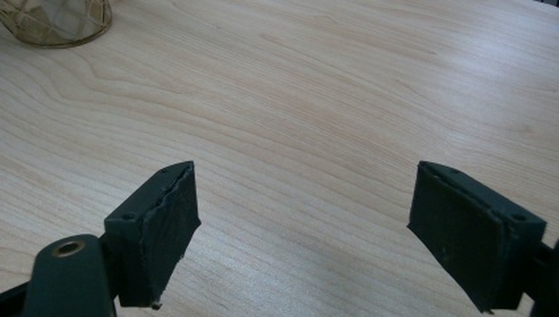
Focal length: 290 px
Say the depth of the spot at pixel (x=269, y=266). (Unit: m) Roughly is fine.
~0.13 m
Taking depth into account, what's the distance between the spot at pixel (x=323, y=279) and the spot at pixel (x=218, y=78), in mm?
~148 mm
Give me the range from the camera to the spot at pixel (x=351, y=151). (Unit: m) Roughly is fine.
~0.18 m
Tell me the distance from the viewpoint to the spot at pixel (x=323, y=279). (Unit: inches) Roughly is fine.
~5 in
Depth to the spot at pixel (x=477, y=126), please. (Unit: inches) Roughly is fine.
~8 in
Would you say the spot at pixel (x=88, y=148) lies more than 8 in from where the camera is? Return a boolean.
false
